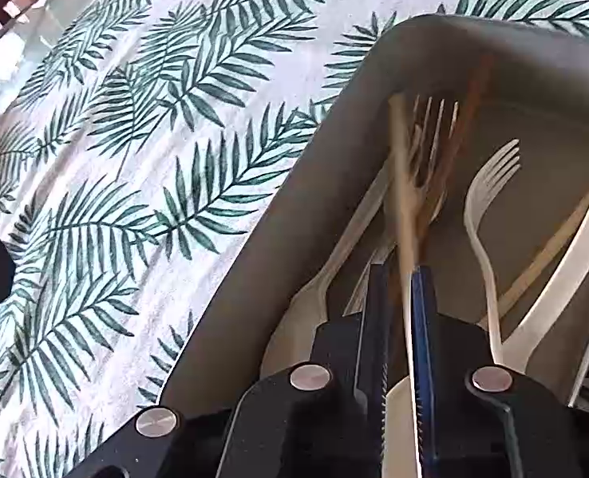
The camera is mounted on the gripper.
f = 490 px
How distant is the surface at (138, 105) from the surface at (505, 220), in mm? No need to be exact. Reply in plain English.
I'd say 276 mm.

Camera distance of the surface at (175, 211), in mm? No need to be exact. Reply in plain English.
The camera is 279 mm from the surface at (175, 211).

camera to the surface at (453, 115) distance pls
Use mm. No need to be exact. Reply in plain English.
Looks like 204 mm.

Which has more distance from the camera: the surface at (138, 105) or the surface at (582, 341)? Reply in plain English.
The surface at (138, 105) sits farther back.

Tell me the distance from the viewpoint to the surface at (57, 371). Use mm. No need to be exact. Reply in plain English.
I'd estimate 271 mm.

